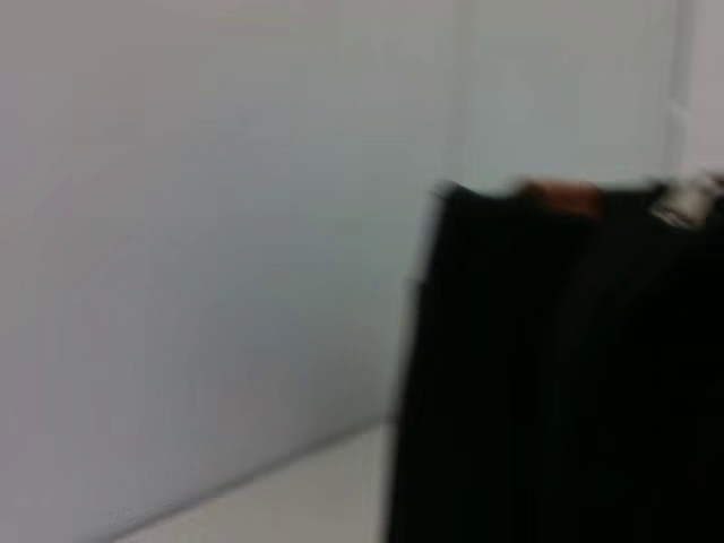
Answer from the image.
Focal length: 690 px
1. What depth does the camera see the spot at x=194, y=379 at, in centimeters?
Around 46.9cm.
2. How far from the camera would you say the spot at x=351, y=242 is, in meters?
About 0.527m.
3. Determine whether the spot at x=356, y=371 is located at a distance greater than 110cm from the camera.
no
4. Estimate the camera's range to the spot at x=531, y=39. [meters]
Estimated at 0.578m.
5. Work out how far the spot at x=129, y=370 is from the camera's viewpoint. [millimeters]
Its depth is about 432mm.
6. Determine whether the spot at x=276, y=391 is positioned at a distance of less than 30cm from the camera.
no
